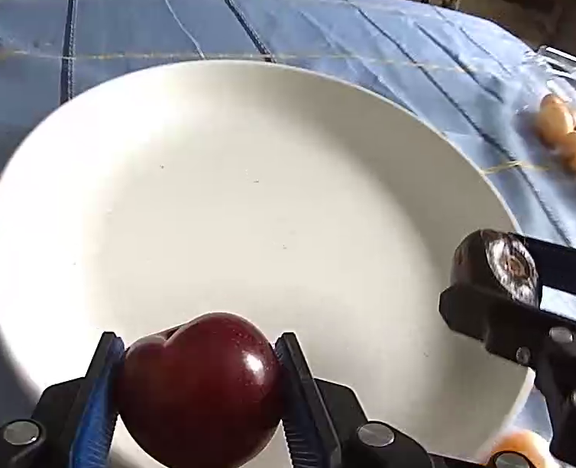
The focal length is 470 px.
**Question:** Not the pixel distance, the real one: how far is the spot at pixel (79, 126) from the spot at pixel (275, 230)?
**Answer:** Around 113 mm.

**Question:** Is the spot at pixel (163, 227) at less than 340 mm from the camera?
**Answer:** Yes.

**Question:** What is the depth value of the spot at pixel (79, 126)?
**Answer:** Around 215 mm.

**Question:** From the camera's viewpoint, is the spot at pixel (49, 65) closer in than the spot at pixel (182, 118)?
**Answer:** No.

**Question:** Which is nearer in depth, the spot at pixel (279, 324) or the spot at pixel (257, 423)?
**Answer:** The spot at pixel (257, 423).

